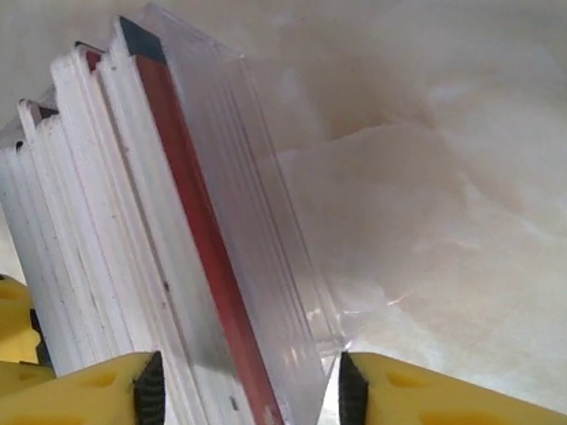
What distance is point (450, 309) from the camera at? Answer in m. Approximately 0.158 m
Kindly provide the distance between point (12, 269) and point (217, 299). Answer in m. Approximately 0.192 m
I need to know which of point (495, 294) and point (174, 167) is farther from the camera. Point (495, 294)
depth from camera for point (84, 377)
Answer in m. Approximately 0.080 m
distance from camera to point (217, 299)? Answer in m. Approximately 0.111 m
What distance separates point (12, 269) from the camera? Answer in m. Approximately 0.260 m
